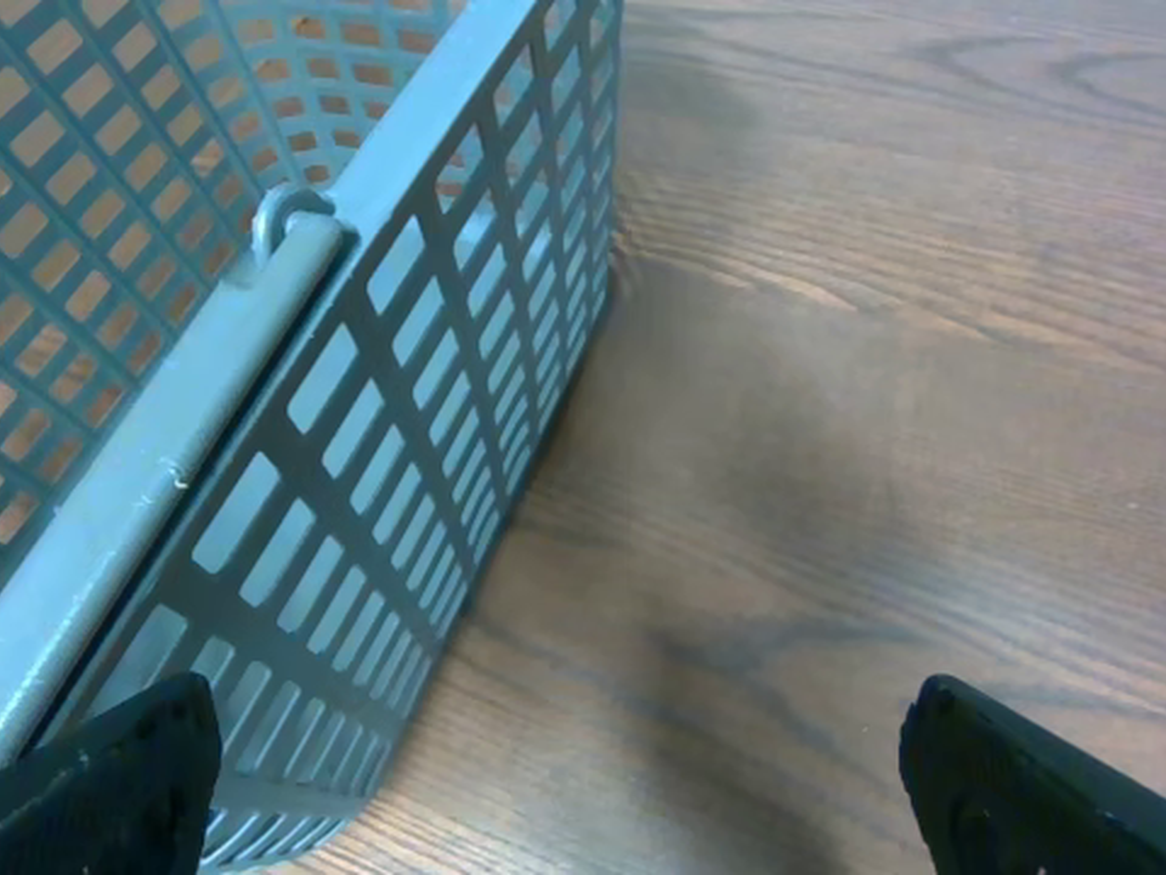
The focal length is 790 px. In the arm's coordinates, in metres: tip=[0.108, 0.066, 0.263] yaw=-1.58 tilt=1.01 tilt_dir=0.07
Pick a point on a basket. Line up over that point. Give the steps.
Basket: at (190, 234)
Going straight down, the gripper lands at: (625, 863)
Error right in the picture ≈ -0.232 m
Error up in the picture ≈ 0.309 m
Picture right, in the arm's axes = (cos(yaw), sin(yaw)) = (cos(-1.58), sin(-1.58)) = (-0.009, -1.000)
Picture up, in the arm's axes = (-sin(yaw), cos(yaw)) = (1.000, -0.009)
Move = error right × picture right + error up × picture up = -0.232 × (-0.009, -1.000) + 0.309 × (1.000, -0.009) = (0.311, 0.229) m
Goal = tip + move = (0.108, 0.066) + (0.311, 0.229) = (0.419, 0.295) m
Distance to move = √(0.311² + 0.229²) = 0.386 m
Already lined up (within 0.02 m)? 0.386 ≥ 0.02, so no
